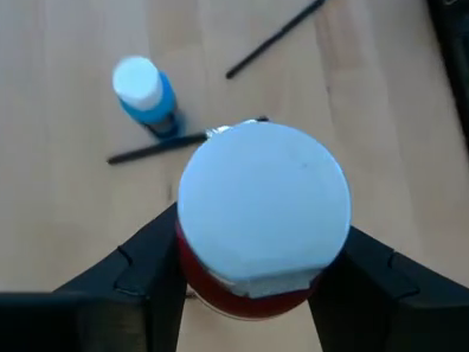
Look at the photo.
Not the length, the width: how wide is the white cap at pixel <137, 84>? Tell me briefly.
I'd estimate 3 cm.
